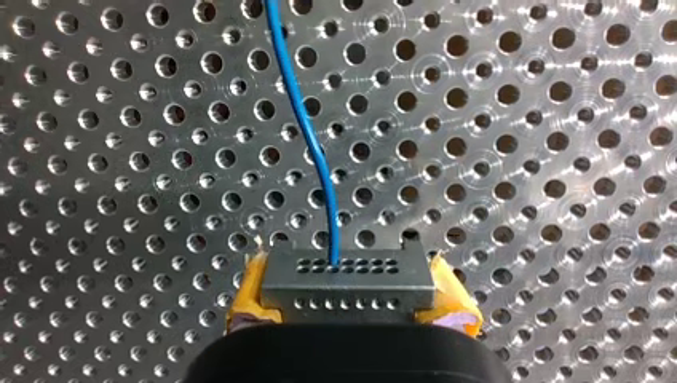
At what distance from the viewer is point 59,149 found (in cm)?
22.0

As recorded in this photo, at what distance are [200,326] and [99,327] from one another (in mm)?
54

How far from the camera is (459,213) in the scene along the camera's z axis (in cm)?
21.1

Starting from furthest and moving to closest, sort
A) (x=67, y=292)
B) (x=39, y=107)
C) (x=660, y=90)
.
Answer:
(x=67, y=292)
(x=39, y=107)
(x=660, y=90)

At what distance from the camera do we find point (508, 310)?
222 mm

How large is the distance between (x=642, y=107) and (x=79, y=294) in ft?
0.884

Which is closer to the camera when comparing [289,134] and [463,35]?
[463,35]

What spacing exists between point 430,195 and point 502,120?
4.3 centimetres

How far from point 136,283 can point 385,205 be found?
12.9cm

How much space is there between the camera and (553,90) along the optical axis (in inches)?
7.64

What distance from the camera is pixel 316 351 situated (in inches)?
2.98

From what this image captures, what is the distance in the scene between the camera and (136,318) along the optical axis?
0.246 meters

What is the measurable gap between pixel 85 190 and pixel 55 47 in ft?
0.211

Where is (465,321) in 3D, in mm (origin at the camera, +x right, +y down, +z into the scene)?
(29, 27, 112)

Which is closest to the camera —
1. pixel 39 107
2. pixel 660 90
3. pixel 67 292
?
pixel 660 90

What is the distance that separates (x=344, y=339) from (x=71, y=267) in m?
0.209

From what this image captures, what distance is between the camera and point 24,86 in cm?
21.3

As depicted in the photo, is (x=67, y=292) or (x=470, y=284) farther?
(x=67, y=292)

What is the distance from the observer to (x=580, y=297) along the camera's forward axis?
0.217 metres

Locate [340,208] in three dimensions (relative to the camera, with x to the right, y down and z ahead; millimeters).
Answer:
(0, 1, 215)

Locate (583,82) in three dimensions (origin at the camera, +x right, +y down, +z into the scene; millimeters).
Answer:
(96, -48, 190)

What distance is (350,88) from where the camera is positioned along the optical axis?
0.199 metres
